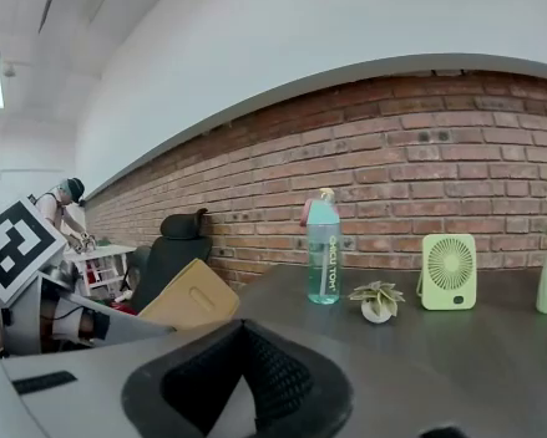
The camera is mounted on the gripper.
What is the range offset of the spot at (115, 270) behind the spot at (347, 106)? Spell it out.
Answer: Six hundred forty-one millimetres.
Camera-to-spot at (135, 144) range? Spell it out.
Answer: One thousand seventy-seven millimetres.
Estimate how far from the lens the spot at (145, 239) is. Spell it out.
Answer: One thousand three hundred nineteen millimetres.
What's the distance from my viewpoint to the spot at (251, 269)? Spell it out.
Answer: Eight hundred sixty-seven millimetres.
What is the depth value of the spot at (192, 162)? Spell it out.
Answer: One thousand four millimetres.
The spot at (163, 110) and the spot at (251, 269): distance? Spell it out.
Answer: One thousand twenty-eight millimetres.
